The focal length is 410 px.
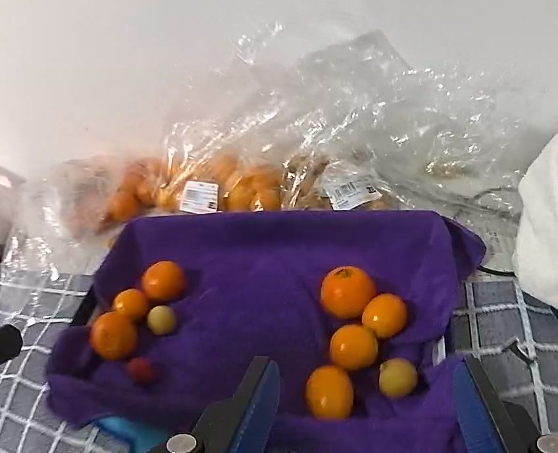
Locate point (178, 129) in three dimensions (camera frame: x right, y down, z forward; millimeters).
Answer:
(-130, -122, 493)

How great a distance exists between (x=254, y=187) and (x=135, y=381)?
24.9 cm

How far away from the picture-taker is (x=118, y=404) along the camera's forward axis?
0.268m

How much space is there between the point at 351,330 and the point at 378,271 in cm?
9.2

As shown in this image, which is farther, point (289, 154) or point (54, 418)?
point (289, 154)

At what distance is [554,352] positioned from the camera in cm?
24.2

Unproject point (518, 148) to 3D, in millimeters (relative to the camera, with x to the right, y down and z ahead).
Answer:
(254, -90, 377)

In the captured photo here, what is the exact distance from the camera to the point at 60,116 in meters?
0.574

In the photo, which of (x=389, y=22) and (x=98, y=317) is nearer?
(x=98, y=317)

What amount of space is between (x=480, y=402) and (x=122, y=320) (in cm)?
30.9

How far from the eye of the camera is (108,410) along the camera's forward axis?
0.914 feet

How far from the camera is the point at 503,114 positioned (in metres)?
0.367

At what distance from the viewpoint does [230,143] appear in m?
0.485

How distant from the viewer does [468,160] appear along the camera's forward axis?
0.400m

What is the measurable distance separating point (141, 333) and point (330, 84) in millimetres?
327

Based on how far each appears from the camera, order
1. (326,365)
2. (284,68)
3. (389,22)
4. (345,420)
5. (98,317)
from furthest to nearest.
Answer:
1. (284,68)
2. (389,22)
3. (98,317)
4. (326,365)
5. (345,420)

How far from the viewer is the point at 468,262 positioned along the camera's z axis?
1.083 feet

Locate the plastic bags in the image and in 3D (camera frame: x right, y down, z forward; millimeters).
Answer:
(291, 131), at (12, -110, 465)
